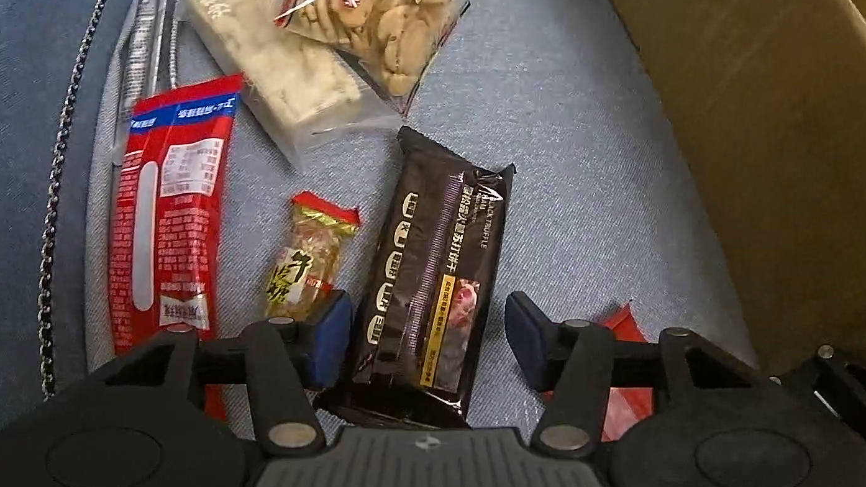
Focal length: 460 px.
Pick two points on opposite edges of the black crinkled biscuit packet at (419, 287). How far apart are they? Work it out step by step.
True span: about 4.1 cm
Edge pixels: (370, 272), (487, 308)
Span in pixels = sqrt((487 - 370)^2 + (308 - 272)^2) = 122 px
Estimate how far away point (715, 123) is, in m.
0.200
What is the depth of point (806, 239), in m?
0.150
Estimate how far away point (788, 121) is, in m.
0.153
